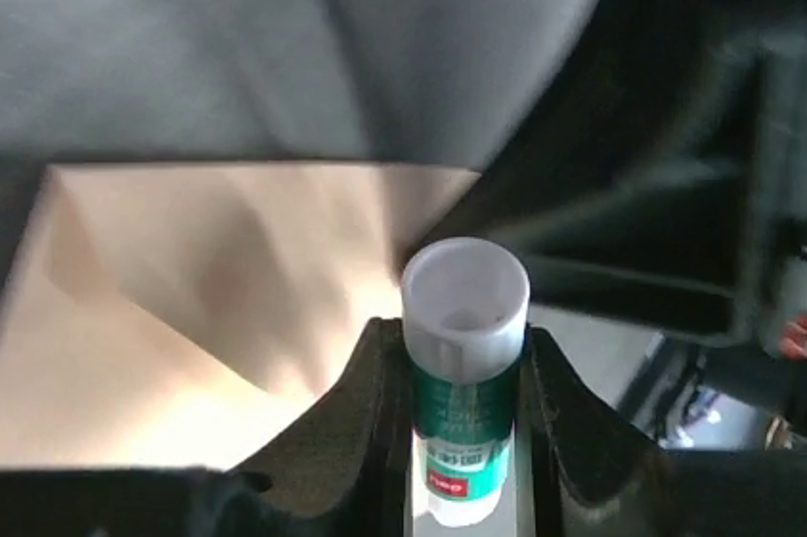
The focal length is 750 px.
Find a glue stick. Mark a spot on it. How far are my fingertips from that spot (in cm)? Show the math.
Where the fingertips would meet: pixel (466, 336), depth ≈ 14.9 cm
Glue stick: pixel (463, 283), depth ≈ 11.3 cm
Forward = object depth − fingertip depth = 11.3 − 14.9 = -3.6 cm
Right of the fingertips ≈ 0.0 cm
Down from the fingertips ≈ -1.2 cm
Straight-line distance = √(forward² + right² + down²) = √((-3.6)² + 0.0² + (-1.2)²) = 3.8 cm
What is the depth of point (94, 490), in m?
0.033
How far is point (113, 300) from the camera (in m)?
0.126
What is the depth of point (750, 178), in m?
0.116
